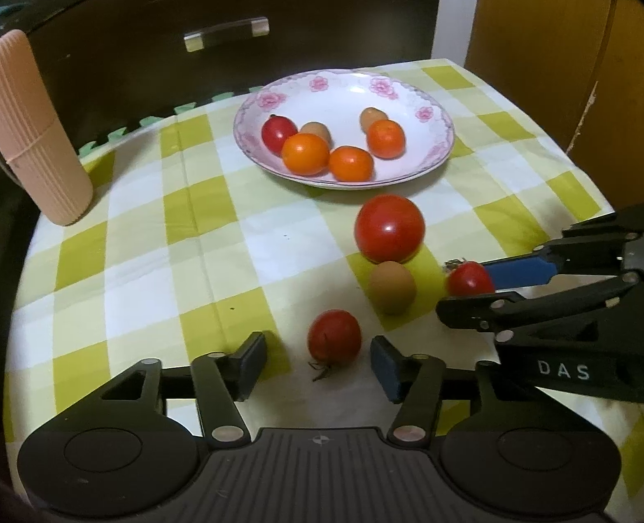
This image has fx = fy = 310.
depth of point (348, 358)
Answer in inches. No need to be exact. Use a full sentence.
Point (348, 358) sits 6 in from the camera.
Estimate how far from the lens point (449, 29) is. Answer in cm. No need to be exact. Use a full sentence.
The camera sees point (449, 29) at a depth of 68 cm.
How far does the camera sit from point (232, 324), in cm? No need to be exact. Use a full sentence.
The depth of point (232, 324) is 17 cm.
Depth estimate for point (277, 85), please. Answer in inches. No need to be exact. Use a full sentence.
Measured from the camera, point (277, 85) is 11 in away.
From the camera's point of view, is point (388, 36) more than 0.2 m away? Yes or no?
Yes
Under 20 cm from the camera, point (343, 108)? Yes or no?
No
